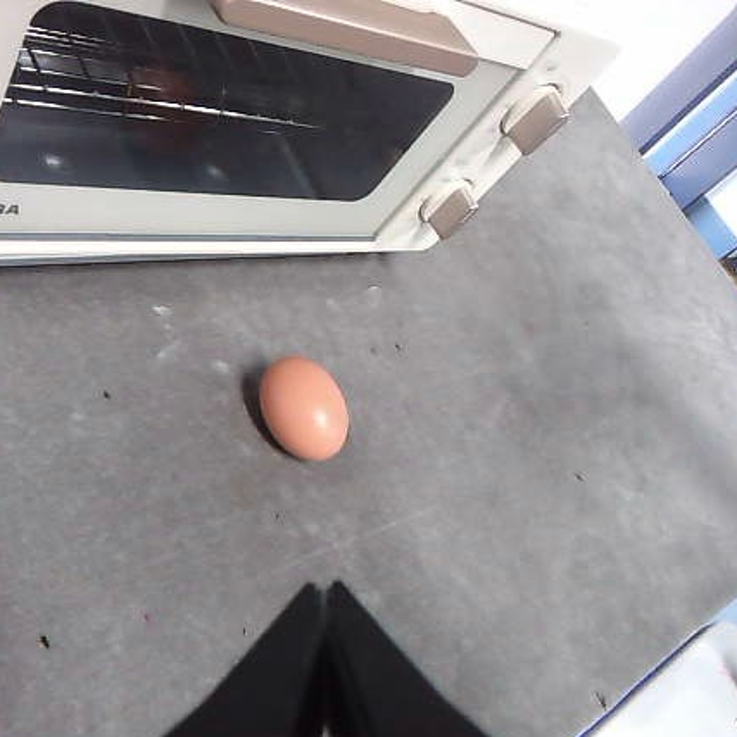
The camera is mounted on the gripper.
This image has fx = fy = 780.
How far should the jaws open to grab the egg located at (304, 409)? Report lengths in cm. roughly 4.4 cm
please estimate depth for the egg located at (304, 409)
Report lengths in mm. 404 mm.
